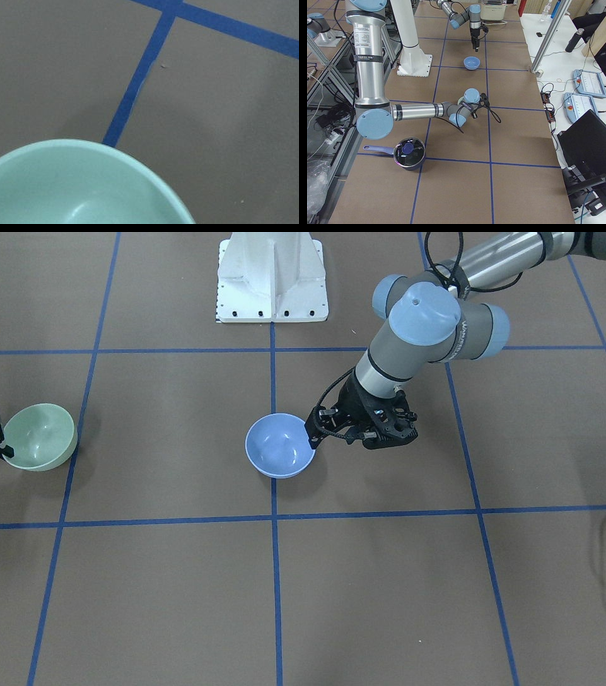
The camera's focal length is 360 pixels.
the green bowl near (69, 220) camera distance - 8.3 inches
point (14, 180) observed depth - 7.8 inches
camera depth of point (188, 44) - 8.7 inches
